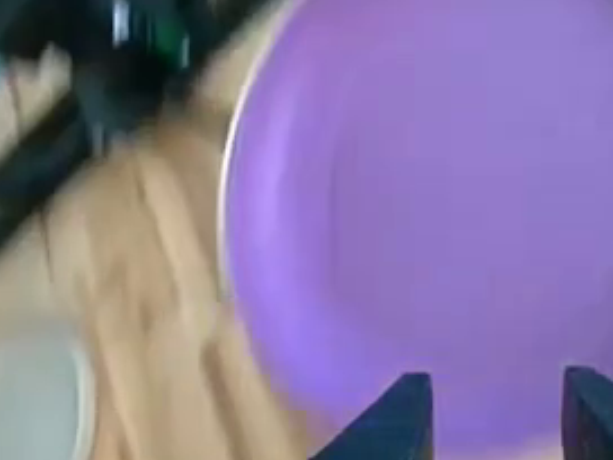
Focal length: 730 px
Out of the purple plate seen at 510,163 and point 219,319, which is closer in? Answer in a sentence. In the depth comparison of the purple plate seen at 510,163 and point 219,319, the closer one is the purple plate seen at 510,163.
What distance is point 472,113 from the camera at? In cm, please. Answer in a sentence. The z-distance from the camera to point 472,113 is 25.7 cm.
Is point 154,237 or is point 564,355 the farther one from the camera? Answer in a sentence. From the camera's viewpoint, the farther of point 154,237 and point 564,355 is point 154,237.
